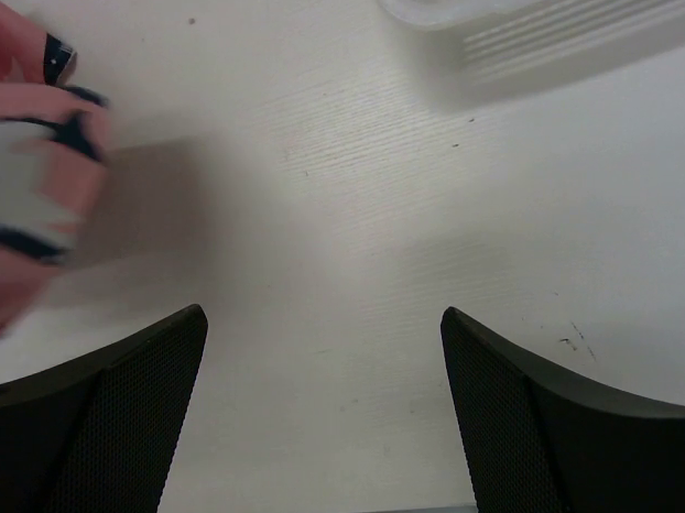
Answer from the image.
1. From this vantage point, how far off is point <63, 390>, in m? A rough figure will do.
Close to 0.07 meters.
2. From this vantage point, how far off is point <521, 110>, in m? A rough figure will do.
Close to 0.33 meters.
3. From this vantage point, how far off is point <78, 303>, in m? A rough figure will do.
Close to 0.47 meters.
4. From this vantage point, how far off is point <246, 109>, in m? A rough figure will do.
Close to 0.39 meters.
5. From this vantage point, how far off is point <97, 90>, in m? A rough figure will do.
Close to 0.44 meters.
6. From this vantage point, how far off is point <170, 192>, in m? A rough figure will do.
Close to 0.42 meters.
